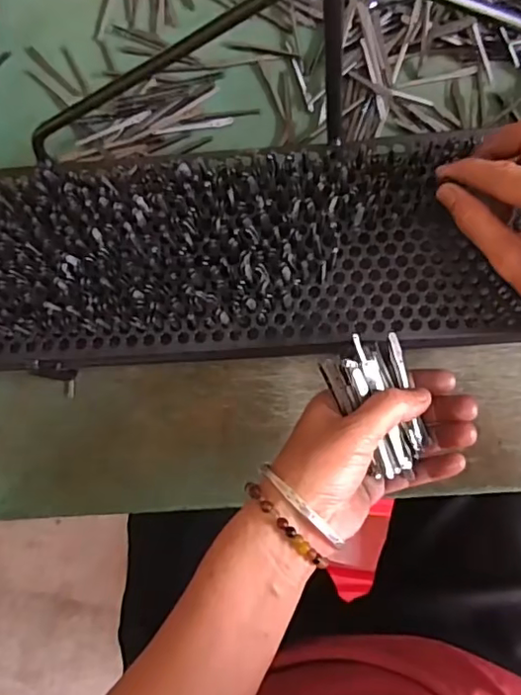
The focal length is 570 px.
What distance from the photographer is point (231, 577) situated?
301 millimetres

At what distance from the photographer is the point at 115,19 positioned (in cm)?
49.1

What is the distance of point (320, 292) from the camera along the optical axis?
1.219 ft

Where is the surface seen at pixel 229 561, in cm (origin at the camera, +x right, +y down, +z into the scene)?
(-1.6, 11.2, 30.2)

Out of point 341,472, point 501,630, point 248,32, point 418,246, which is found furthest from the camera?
point 248,32

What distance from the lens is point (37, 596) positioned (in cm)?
107.3

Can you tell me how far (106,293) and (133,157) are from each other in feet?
0.51

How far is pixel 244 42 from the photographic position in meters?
0.47

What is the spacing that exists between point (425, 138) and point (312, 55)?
12.0 cm

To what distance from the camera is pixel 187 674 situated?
0.30 m

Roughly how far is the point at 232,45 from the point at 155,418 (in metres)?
0.32

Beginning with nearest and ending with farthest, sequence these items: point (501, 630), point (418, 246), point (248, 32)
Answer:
point (418, 246) < point (501, 630) < point (248, 32)

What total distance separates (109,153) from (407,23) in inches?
10.53

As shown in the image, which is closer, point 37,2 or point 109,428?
point 109,428

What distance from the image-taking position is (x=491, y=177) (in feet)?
1.00

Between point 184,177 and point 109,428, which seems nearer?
point 184,177

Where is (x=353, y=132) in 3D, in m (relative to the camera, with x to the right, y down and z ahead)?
(0.075, -0.173, 0.446)

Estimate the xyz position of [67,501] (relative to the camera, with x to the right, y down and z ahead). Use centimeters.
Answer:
(-14.8, 11.8, 44.7)

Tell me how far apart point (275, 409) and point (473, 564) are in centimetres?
19.7

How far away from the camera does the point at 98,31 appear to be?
0.49 metres

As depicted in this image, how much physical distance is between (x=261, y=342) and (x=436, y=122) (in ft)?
0.77

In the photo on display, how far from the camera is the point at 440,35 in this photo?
0.44 m

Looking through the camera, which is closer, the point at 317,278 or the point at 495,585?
the point at 317,278
